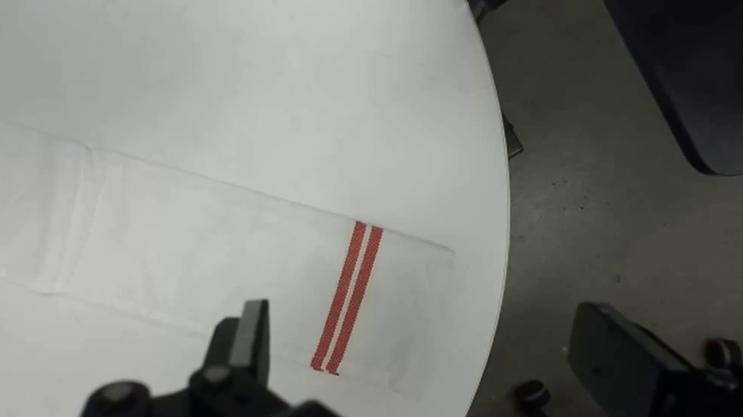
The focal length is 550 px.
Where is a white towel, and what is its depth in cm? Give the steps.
Position in the image: (118, 232)
Edges: (114, 307), (155, 165)
Apparent size = sqrt((155 - 114)^2 + (307 - 165)^2) = 148 px
Physical size ≈ 13.9 cm
Depth = focal length * physical size / apparent size = 550 * 13.9 / 148 = 51.7 cm
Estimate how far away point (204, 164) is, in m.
0.487
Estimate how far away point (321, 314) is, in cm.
49.8
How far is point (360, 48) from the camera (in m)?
0.470
